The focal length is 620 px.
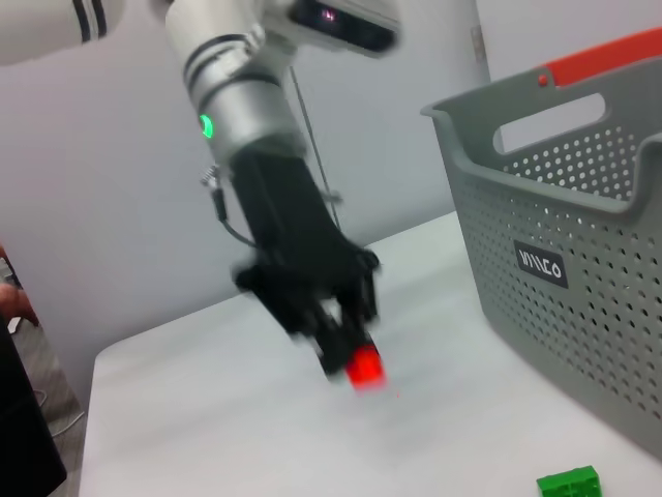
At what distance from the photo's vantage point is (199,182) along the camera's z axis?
0.818m

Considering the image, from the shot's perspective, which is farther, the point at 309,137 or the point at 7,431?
the point at 309,137

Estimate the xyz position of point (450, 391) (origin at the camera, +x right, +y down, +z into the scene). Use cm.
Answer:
(8.6, 10.7, 48.0)

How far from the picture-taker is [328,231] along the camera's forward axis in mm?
399

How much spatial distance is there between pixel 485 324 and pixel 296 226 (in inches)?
9.63

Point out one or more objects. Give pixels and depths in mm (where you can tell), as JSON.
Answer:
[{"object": "small green block", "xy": [570, 485]}, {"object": "grey-green storage bin", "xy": [579, 259], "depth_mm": 343}]

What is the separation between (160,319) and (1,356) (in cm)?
21.1

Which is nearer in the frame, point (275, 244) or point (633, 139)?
point (275, 244)

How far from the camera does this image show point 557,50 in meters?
0.786

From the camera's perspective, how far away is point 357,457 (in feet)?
1.449

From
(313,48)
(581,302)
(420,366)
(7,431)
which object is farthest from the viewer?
(313,48)

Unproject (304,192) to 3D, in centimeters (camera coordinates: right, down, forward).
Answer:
(-2.2, -3.9, 40.8)

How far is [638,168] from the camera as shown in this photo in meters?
0.267

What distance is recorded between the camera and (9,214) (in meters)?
0.776

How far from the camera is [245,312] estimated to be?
76.7 centimetres

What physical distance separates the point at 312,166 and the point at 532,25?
329mm

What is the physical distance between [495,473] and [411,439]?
7.1cm

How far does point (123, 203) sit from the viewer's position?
2.631 ft
